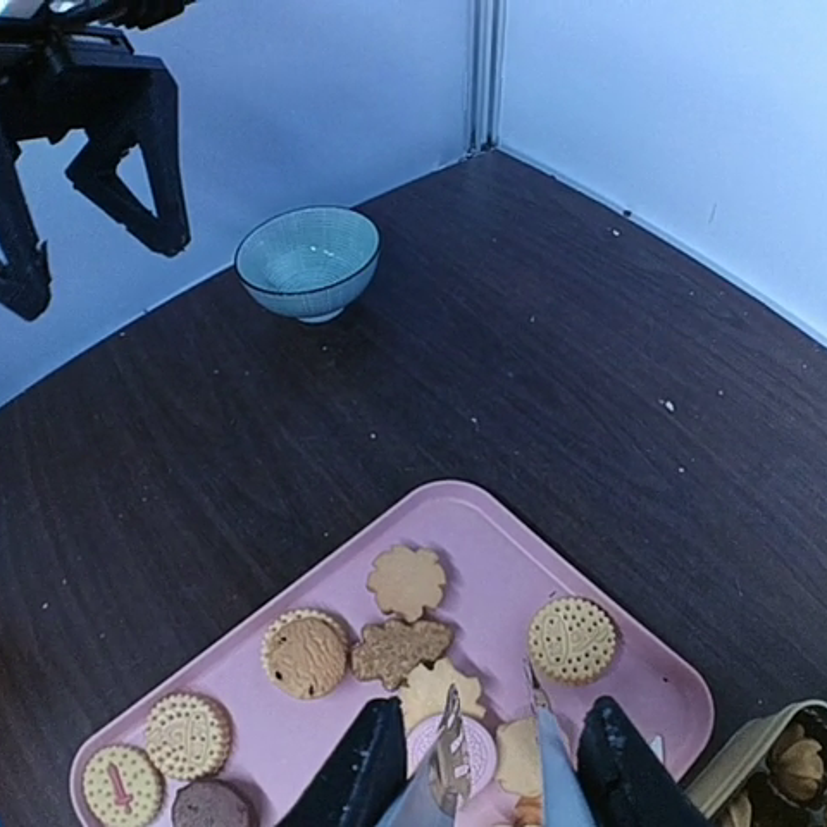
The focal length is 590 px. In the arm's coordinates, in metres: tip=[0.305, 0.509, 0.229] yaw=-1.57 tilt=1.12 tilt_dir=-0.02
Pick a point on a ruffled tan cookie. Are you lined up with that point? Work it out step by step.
Ruffled tan cookie: at (395, 646)
Spot straight below the gripper: (475, 786)
Gap right in the image ≈ -0.041 m
Gap up in the image ≈ 0.074 m
Image right, in the arm's axes = (cos(yaw), sin(yaw)) = (cos(-1.57), sin(-1.57)) = (0.001, -1.000)
Image up, in the arm's axes = (-sin(yaw), cos(yaw)) = (1.000, 0.001)
Move = gap right * image right + gap up * image up = -0.041 * (0.001, -1.000) + 0.074 * (1.000, 0.001) = (0.074, 0.041) m
Goal = tip + move = (0.305, 0.509) + (0.074, 0.041) = (0.379, 0.550) m
Length of the move = sqrt(0.074^2 + 0.041^2) = 0.085 m
Lined up (within 0.02 m)? 0.085 >= 0.02, so no
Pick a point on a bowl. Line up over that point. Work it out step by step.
Bowl: at (307, 262)
Spot straight below the gripper: (475, 786)
Gap right in the image ≈ -0.137 m
Gap up in the image ≈ 0.365 m
Image right, in the arm's axes = (cos(yaw), sin(yaw)) = (cos(-1.57), sin(-1.57)) = (0.001, -1.000)
Image up, in the arm's axes = (-sin(yaw), cos(yaw)) = (1.000, 0.001)
Move = gap right * image right + gap up * image up = -0.137 * (0.001, -1.000) + 0.365 * (1.000, 0.001) = (0.365, 0.137) m
Goal = tip + move = (0.305, 0.509) + (0.365, 0.137) = (0.670, 0.646) m
Length of the move = sqrt(0.365^2 + 0.137^2) = 0.390 m
Lined up already (within 0.02 m)? 0.390 >= 0.02, so no
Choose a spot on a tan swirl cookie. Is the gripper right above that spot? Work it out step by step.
Tan swirl cookie: at (123, 784)
Spot straight below the gripper: (475, 786)
Gap right in the image ≈ -0.186 m
Gap up in the image ≈ -0.022 m
Image right, in the arm's axes = (cos(yaw), sin(yaw)) = (cos(-1.57), sin(-1.57)) = (0.001, -1.000)
Image up, in the arm's axes = (-sin(yaw), cos(yaw)) = (1.000, 0.001)
Move = gap right * image right + gap up * image up = -0.186 * (0.001, -1.000) + (-0.022) * (1.000, 0.001) = (-0.022, 0.186) m
Goal = tip + move = (0.305, 0.509) + (-0.022, 0.186) = (0.283, 0.695) m
Length of the move = sqrt((-0.022)^2 + 0.186^2) = 0.187 m
Lined up (within 0.02 m)? 0.187 >= 0.02, so no
